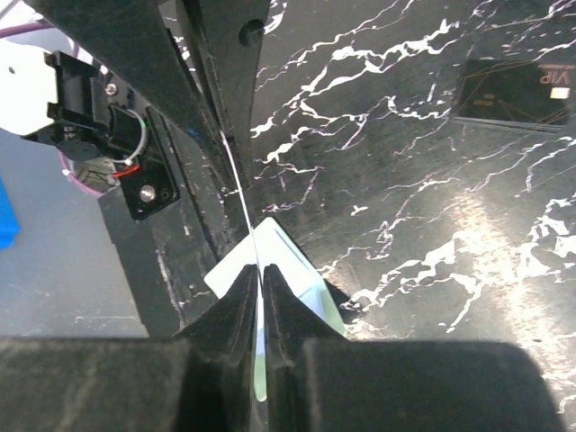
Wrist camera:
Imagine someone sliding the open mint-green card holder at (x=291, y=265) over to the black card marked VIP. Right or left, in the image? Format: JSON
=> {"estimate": "right"}
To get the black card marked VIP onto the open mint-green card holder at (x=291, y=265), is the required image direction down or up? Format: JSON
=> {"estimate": "down"}
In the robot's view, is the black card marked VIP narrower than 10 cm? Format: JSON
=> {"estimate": true}
